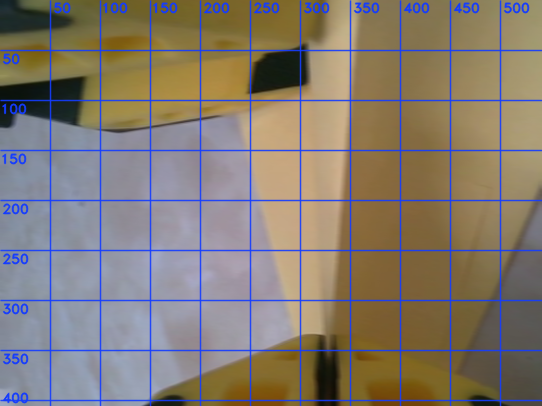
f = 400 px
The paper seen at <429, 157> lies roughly 5.1 cm from the fingertips.
